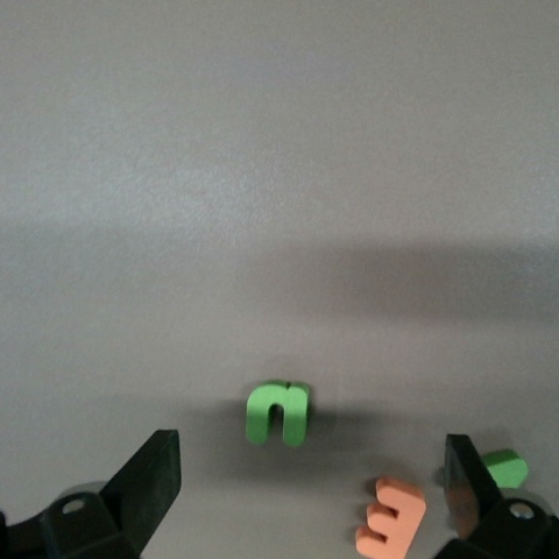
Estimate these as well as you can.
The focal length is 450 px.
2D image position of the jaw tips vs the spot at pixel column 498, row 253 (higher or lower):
lower
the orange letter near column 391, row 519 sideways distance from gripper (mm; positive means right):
31
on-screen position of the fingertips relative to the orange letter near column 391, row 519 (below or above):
above
